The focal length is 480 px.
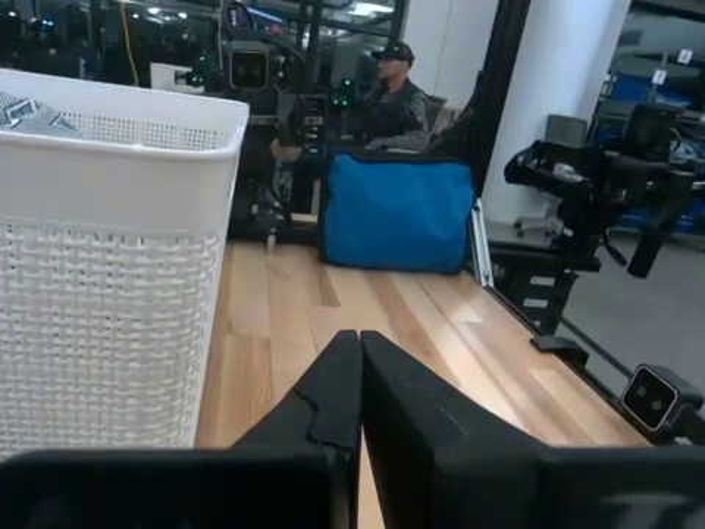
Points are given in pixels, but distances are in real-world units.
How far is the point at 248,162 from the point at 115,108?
33.9cm

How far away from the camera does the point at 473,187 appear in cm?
74.6

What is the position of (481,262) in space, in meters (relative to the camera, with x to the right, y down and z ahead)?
(0.197, -0.003, 0.749)

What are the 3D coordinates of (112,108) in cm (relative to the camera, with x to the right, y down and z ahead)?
(-18.9, -12.3, 36.1)

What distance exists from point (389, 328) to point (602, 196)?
1.633 feet

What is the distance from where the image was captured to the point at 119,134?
0.365m

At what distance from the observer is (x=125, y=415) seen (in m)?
0.164

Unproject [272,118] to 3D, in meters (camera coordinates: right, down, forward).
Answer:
(-0.096, -0.175, 0.565)

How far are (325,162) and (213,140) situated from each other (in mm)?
326

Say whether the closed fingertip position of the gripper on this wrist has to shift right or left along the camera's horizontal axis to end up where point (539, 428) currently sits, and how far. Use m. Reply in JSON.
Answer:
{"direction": "right", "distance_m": 0.157}

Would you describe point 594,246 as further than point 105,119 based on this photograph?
Yes

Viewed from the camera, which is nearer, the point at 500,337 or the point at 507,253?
the point at 500,337

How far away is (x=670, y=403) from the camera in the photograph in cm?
40.9

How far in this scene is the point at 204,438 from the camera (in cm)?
32.7

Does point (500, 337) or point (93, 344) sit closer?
point (93, 344)

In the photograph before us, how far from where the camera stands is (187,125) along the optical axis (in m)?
0.377

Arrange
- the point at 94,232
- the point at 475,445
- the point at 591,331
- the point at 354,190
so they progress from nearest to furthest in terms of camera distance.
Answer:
the point at 475,445 < the point at 94,232 < the point at 354,190 < the point at 591,331

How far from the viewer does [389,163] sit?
2.343 feet

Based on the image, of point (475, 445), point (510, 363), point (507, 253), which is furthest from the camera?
point (507, 253)

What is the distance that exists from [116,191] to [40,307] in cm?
4.8

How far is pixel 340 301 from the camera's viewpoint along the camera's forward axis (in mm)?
584

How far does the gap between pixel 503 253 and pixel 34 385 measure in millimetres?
786

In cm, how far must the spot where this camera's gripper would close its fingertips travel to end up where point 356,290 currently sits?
51.8

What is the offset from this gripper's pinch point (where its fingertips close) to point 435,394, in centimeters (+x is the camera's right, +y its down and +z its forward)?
(1.0, 0.0, -3.5)

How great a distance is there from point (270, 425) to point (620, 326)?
3267 millimetres

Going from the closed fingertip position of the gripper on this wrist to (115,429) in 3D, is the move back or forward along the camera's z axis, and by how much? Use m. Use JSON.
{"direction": "forward", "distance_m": 0.055}

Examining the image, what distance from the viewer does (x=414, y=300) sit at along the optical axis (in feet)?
2.070
